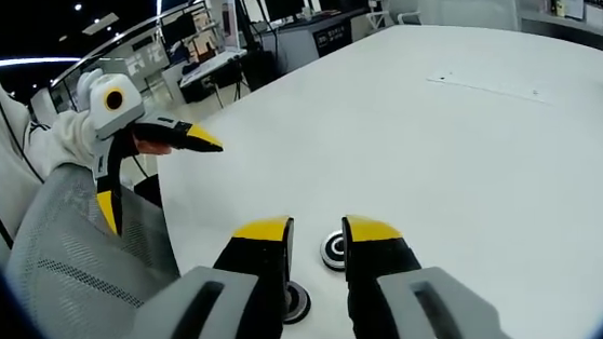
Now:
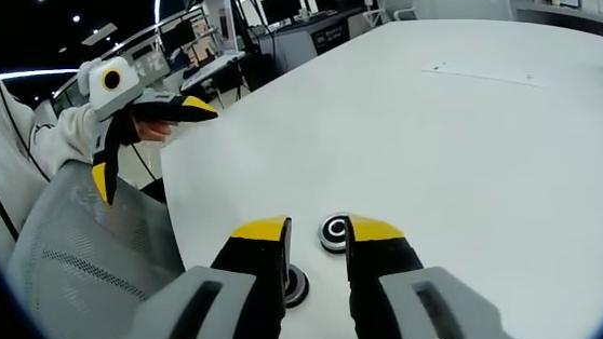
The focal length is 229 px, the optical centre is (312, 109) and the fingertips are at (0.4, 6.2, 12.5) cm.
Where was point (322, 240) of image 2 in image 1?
[324, 257]
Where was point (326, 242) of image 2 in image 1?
[329, 260]
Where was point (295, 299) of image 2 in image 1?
[297, 316]
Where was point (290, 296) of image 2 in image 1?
[292, 313]
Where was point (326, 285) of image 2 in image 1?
[328, 299]
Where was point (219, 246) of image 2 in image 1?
[221, 247]
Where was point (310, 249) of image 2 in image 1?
[312, 266]
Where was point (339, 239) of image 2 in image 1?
[342, 257]
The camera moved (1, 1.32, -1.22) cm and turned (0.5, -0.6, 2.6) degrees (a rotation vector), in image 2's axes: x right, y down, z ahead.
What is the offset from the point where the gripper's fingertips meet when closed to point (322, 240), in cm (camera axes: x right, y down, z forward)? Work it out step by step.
Same point in image 1: (324, 257)
Lens distortion: too large to triangulate
Depth by eye ≈ 18.6 cm
Right of the camera ≈ 0.9 cm
Down from the camera ≈ 12.1 cm
From the fingertips = (right, down, depth) - fingertips = (0.9, 12.1, 18.6) - (0.4, 6.2, 12.5) = (0.5, 5.9, 6.1) cm
Between the fingers? no
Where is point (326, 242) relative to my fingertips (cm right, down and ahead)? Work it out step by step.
Same point in image 1: (329, 260)
Lens distortion: too large to triangulate
Depth by eye ≈ 18.2 cm
Right of the camera ≈ 1.3 cm
Down from the camera ≈ 12.1 cm
From the fingertips = (right, down, depth) - fingertips = (1.3, 12.1, 18.2) - (0.4, 6.2, 12.5) = (0.9, 5.9, 5.7) cm
Between the fingers? no
